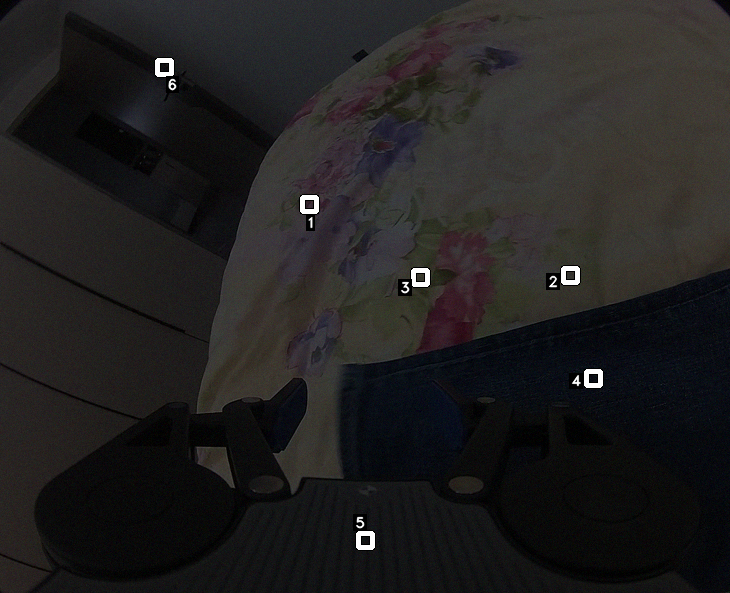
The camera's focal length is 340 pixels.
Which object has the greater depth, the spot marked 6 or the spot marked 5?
the spot marked 6
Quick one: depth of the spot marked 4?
~15.5 cm
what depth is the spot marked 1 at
~42.8 cm
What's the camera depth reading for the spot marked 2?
~18.4 cm
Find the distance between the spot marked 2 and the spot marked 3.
~12.2 cm
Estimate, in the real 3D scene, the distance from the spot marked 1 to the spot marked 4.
~37.9 cm
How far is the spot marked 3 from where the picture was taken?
~27.3 cm
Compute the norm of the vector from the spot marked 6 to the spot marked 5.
~200.1 cm
